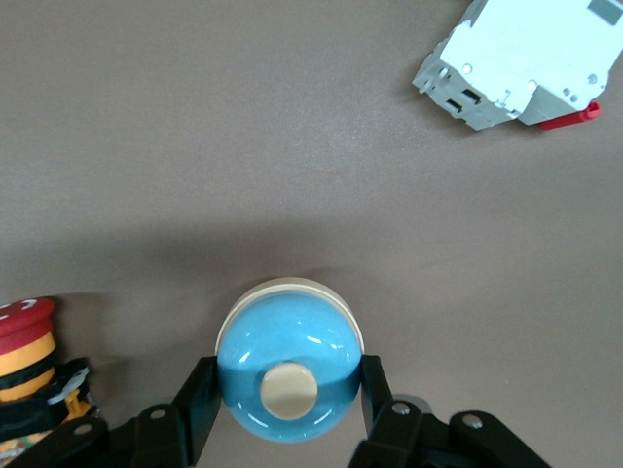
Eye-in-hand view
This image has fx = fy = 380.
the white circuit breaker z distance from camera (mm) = 155
